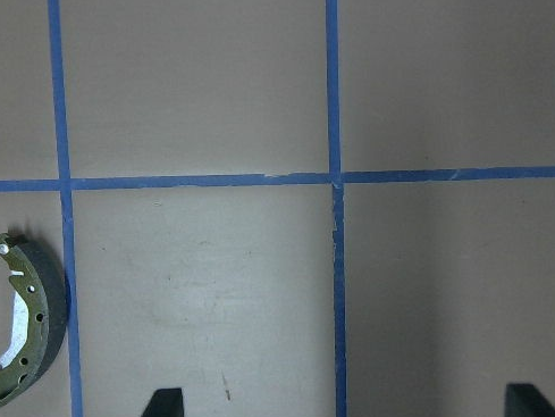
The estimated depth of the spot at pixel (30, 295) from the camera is 461 millimeters.
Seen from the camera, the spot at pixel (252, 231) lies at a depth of 468 millimeters.
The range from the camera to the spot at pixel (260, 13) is 452 millimeters.
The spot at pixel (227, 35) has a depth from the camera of 455 millimeters.
